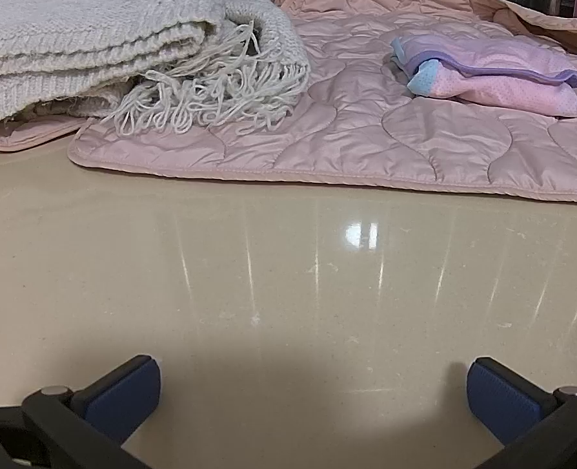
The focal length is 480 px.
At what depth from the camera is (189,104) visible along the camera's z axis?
307 millimetres

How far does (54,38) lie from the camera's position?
30.1 centimetres

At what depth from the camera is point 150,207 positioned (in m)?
0.251

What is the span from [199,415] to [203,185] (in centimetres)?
14.8

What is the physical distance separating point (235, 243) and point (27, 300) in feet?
0.330

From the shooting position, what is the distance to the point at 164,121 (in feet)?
0.987

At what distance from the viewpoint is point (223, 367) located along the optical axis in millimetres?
165

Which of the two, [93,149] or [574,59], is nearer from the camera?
[93,149]

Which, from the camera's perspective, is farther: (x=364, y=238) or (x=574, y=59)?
(x=574, y=59)

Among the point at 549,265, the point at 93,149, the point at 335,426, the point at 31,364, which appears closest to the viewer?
the point at 335,426

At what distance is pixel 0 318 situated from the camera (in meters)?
0.184

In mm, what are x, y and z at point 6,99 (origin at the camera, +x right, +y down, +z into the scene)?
(-208, -99, 304)

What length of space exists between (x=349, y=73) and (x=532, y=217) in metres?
0.215

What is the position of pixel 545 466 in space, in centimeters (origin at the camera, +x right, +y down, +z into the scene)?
(4.0, 3.6, 6.2)

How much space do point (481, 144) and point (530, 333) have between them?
0.499 feet

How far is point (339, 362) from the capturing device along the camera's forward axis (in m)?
0.166

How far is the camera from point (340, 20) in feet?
1.917

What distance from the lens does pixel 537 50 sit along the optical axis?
0.364m

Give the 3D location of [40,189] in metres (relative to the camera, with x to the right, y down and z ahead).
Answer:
(-0.155, -0.029, 0.275)

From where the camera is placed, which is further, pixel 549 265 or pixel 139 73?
pixel 139 73

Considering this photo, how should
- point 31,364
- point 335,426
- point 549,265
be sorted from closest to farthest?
point 335,426, point 31,364, point 549,265

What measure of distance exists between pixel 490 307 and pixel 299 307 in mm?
78

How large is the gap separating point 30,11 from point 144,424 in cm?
33.6
